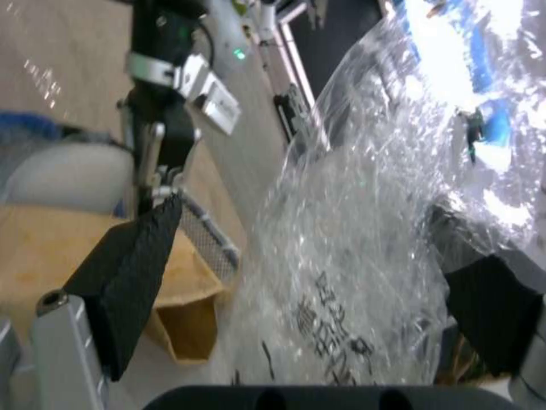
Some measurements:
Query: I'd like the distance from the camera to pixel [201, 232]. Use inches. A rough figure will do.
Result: Around 11 inches.
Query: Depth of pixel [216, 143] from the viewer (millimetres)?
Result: Around 1190 millimetres.
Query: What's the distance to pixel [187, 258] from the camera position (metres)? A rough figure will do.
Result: Around 0.24 metres.
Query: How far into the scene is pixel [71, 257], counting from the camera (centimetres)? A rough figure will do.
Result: Around 16 centimetres.
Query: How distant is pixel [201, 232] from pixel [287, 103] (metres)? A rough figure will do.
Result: Around 2.77 metres.
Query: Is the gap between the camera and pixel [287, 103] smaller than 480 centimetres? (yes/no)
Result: Yes.
